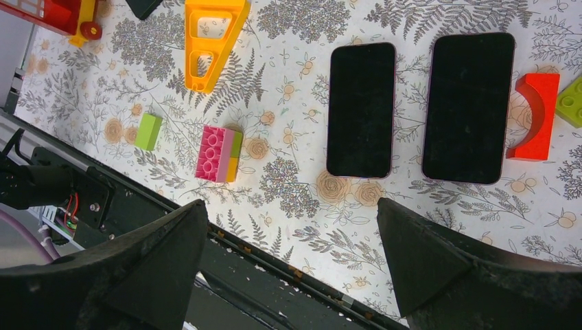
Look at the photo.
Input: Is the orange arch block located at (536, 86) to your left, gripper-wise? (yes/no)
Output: No
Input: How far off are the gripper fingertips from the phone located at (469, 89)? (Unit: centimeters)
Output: 24.3 cm
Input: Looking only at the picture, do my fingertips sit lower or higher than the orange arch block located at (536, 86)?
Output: Lower
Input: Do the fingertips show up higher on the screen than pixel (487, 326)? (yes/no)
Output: Yes
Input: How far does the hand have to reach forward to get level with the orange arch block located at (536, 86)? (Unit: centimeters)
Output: 13.9 cm
